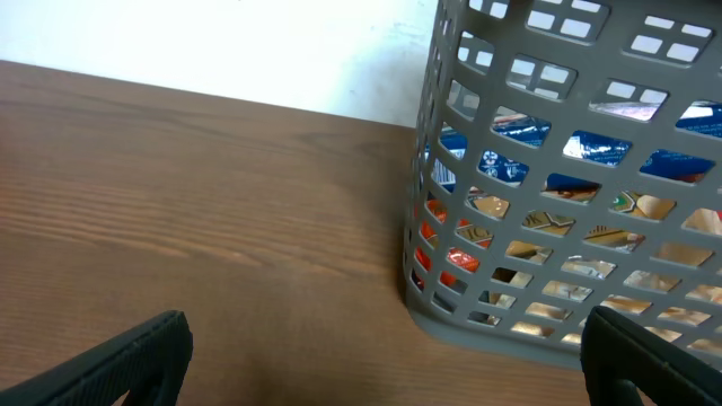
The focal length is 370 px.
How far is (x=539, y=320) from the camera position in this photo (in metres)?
0.248

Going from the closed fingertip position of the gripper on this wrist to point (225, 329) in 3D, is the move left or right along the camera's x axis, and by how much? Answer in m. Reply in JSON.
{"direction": "left", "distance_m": 0.099}

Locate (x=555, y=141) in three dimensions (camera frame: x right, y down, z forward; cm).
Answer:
(8.7, -2.8, 16.6)

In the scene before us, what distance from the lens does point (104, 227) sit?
0.320 metres

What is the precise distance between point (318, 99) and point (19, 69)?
435 mm

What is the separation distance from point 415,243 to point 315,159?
0.828 ft

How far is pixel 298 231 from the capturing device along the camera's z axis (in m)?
0.363

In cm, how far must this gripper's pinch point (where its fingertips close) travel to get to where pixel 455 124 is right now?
13.3

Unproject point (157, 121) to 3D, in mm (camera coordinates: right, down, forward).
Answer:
(-275, -110, 485)

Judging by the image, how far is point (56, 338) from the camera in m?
0.236

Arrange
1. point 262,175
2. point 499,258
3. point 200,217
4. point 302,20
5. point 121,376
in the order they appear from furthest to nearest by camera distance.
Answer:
point 302,20
point 262,175
point 200,217
point 499,258
point 121,376

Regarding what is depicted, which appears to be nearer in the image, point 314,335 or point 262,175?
point 314,335

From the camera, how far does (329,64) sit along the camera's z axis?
1.847 ft

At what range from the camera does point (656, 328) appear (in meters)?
0.230

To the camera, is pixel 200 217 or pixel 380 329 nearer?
pixel 380 329

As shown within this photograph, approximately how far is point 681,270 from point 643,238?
0.032 metres

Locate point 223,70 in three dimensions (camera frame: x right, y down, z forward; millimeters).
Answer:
(-216, -206, 565)

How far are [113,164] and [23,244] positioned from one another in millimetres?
129

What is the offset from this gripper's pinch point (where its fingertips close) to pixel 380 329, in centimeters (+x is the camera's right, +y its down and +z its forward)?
(1.4, 6.6, 19.3)

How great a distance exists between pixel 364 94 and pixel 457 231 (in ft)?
1.376

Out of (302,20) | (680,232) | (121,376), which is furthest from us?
(302,20)

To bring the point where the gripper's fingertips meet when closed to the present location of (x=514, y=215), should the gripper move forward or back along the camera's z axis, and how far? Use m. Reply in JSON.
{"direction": "forward", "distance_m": 0.103}

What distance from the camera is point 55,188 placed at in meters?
0.347

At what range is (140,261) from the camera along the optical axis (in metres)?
0.298

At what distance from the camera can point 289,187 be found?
1.378 feet

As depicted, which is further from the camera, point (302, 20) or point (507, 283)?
point (302, 20)

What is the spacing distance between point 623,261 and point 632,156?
68 millimetres
